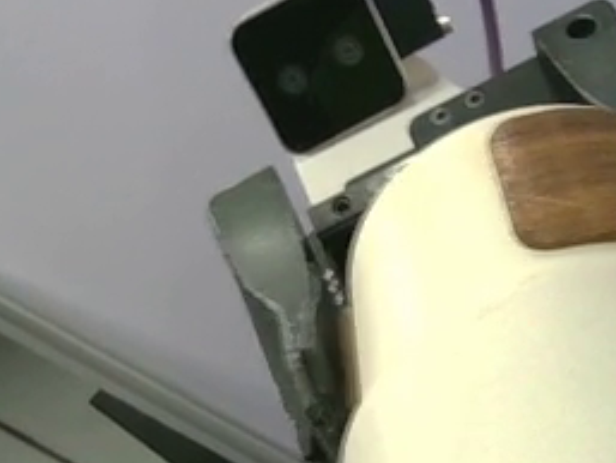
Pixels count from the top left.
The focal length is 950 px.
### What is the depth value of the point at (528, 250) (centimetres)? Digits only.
12.1

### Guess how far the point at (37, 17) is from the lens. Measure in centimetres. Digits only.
85.8

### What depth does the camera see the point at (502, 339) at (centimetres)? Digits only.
11.0

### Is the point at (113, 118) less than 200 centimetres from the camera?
Yes.

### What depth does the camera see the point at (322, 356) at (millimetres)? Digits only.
161

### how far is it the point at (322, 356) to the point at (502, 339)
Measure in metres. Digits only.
0.056

